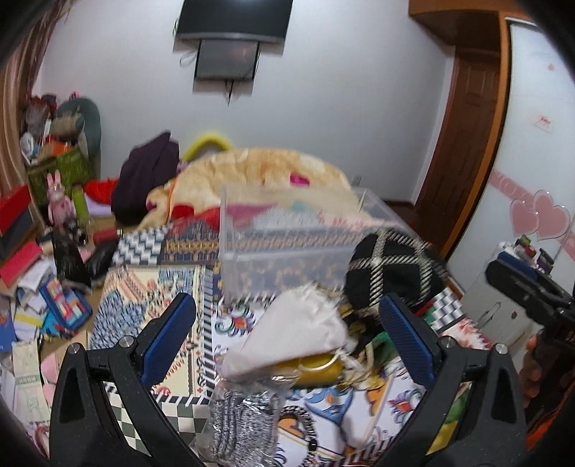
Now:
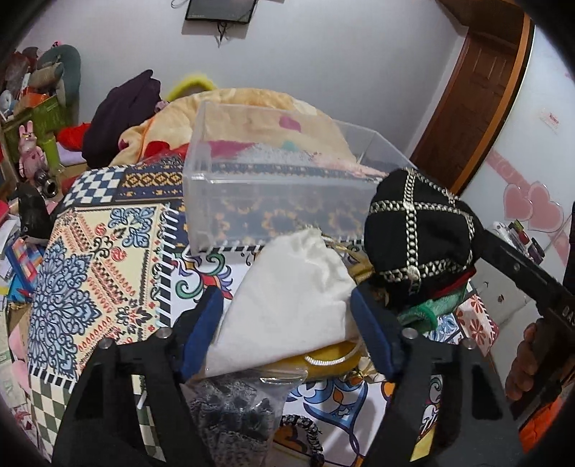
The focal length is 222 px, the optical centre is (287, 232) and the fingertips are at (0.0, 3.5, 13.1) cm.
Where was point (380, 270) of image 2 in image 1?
[356, 309]
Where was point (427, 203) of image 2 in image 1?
[393, 255]
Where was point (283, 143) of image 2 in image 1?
[292, 203]
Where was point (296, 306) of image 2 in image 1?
[294, 334]
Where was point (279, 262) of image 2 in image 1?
[285, 307]
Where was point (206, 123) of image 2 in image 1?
[226, 192]
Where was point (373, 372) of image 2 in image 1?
[356, 381]
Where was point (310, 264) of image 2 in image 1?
[306, 307]
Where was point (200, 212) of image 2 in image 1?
[230, 275]
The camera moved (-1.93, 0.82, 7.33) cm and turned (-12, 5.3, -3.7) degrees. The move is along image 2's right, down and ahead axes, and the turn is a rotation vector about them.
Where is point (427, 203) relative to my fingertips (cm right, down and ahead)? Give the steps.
Same point in image 1: (393, 255)
Lens distortion: too large to triangulate
Depth by eye ≈ 13.7 cm
Right of the camera ≈ 10.1 cm
Down from the camera ≈ -2.1 cm
From the fingertips = (right, down, depth) - fingertips = (10.1, -2.1, 13.7) - (0.0, 3.5, 13.1) = (10.1, -5.6, 0.6) cm
Between the fingers? no
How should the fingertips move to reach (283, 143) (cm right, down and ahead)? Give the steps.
Same point in image 1: (292, 203)
Lens distortion: too large to triangulate
Depth by eye ≈ 28.1 cm
Right of the camera ≈ -0.7 cm
Down from the camera ≈ -12.0 cm
From the fingertips = (right, down, depth) - fingertips = (-0.7, -12.0, 28.1) - (0.0, 3.5, 13.1) = (-0.7, -15.5, 15.0) cm
Between the fingers? no
